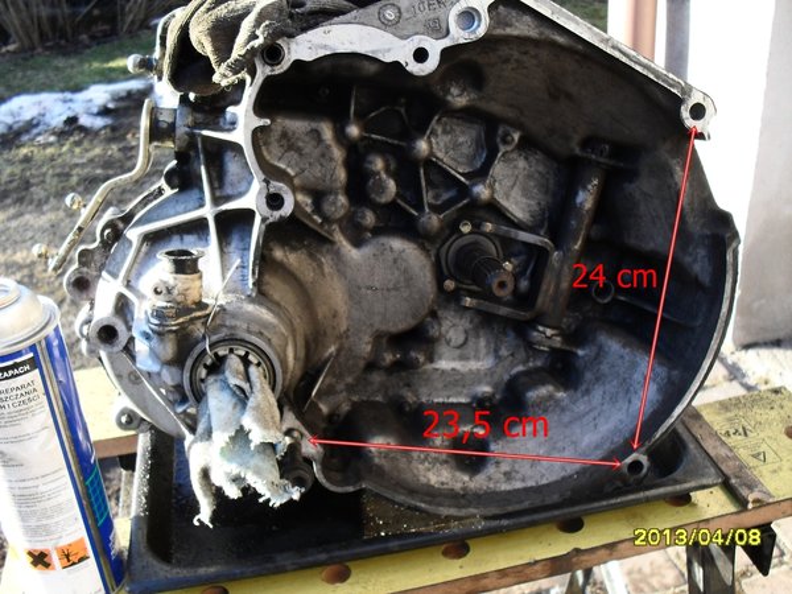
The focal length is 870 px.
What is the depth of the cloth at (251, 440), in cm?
54.0
